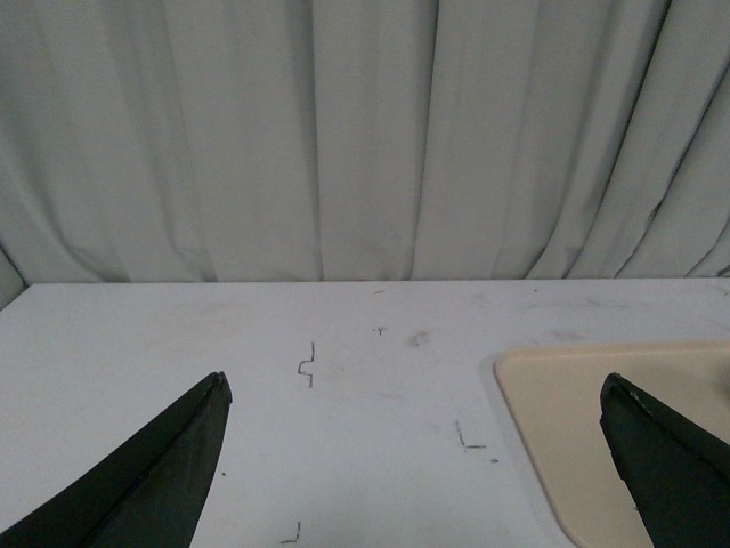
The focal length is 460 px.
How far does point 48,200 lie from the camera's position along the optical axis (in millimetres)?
540

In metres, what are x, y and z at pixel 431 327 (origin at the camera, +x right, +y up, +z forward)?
(0.078, -0.054, 0.533)

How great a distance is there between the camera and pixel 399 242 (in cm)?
58.0

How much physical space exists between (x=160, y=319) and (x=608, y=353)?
20.26 inches

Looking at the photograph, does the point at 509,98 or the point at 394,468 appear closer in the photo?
the point at 394,468

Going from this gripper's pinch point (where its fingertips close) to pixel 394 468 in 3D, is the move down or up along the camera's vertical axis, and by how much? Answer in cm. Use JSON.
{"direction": "down", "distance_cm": 13.2}

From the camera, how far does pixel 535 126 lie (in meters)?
0.50

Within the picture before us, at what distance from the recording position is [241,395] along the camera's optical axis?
441 millimetres

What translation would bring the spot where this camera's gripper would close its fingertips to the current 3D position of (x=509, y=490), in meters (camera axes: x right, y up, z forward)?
(0.104, -0.142, 0.251)

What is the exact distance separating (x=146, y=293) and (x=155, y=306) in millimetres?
36

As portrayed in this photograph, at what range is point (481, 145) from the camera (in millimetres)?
499

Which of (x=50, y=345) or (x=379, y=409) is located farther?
(x=50, y=345)

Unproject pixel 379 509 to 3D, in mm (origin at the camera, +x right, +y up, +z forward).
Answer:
(11, -172, 340)

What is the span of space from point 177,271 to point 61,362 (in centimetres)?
17.3

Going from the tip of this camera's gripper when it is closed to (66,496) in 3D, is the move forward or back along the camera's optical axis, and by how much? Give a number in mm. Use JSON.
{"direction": "back", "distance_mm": 37}

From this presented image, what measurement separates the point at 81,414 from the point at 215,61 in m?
0.36

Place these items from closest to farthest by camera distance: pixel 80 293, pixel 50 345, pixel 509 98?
pixel 509 98
pixel 50 345
pixel 80 293

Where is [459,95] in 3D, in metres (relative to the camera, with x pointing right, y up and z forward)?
(0.096, 0.189, 0.464)

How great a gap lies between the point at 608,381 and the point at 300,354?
1.367 ft

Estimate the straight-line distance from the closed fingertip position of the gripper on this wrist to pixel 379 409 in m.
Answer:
0.34

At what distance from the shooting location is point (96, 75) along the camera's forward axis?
17.50 inches

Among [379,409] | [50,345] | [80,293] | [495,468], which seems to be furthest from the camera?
[80,293]

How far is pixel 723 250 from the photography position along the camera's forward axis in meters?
0.61

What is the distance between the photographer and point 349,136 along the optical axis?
1.604ft

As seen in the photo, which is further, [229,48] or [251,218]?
[251,218]

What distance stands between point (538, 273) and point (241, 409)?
16.61 inches

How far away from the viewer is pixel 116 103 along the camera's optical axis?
1.513 ft
